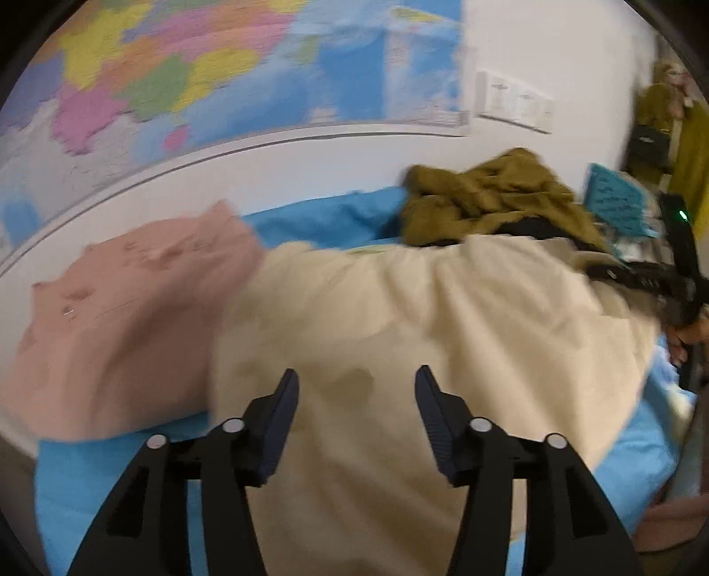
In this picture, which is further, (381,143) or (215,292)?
(381,143)

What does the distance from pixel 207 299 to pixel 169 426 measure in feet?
0.41

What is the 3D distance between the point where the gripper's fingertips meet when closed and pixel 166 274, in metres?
0.20

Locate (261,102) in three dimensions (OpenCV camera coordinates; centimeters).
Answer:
(-11.0, -23.7, 24.1)

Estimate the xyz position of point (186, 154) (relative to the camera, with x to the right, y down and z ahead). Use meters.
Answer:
(-0.204, -0.181, 0.246)

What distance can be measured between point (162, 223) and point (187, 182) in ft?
0.20

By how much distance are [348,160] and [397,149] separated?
3.05 inches

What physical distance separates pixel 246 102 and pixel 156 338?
273 mm

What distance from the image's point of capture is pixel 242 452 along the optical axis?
2.66 inches

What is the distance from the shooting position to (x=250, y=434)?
0.238 feet

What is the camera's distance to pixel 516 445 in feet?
0.22

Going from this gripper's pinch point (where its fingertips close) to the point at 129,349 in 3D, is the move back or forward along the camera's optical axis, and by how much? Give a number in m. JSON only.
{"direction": "forward", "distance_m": 0.040}

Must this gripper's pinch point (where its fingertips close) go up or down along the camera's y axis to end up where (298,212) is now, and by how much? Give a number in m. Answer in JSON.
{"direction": "up", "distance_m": 0.158}

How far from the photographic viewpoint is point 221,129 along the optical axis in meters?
0.24

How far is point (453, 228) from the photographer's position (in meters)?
0.32

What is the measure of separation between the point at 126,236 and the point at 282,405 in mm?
339

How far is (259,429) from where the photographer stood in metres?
0.07

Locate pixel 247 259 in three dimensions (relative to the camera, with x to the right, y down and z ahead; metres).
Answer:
(-0.110, -0.045, 0.260)

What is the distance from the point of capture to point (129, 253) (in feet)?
0.82

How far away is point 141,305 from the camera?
0.609ft

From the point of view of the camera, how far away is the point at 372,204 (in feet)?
1.23

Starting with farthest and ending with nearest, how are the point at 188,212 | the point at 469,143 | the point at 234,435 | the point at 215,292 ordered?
the point at 469,143 → the point at 188,212 → the point at 215,292 → the point at 234,435

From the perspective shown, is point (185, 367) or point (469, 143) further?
point (469, 143)

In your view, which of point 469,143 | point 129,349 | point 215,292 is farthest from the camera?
point 469,143

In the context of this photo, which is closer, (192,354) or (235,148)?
(192,354)

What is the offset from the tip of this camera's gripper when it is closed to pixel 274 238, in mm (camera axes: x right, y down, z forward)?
(-105, -122, 212)

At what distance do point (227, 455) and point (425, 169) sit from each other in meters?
0.41
